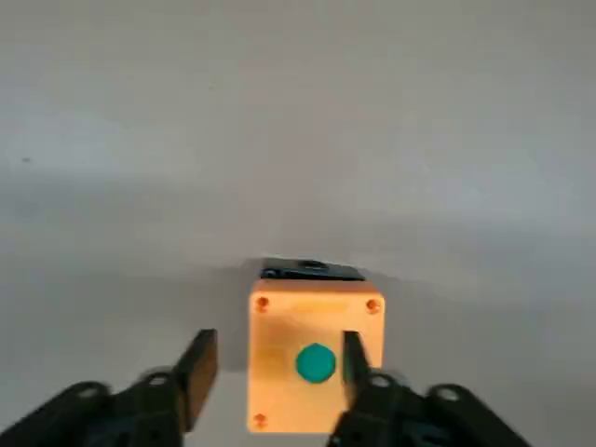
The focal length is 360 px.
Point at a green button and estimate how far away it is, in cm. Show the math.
Location: (315, 360)
Endpoints: (302, 349), (329, 376)
Apparent span = √((329 - 302)² + (376 - 349)²) = 38 px
Real span ≈ 2.0 cm
Depth = focal length × real span / apparent span = 360 × 2.0 / 38 = 18.9 cm
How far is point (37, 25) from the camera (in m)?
0.243
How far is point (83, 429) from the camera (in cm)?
9.3
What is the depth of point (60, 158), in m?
0.251
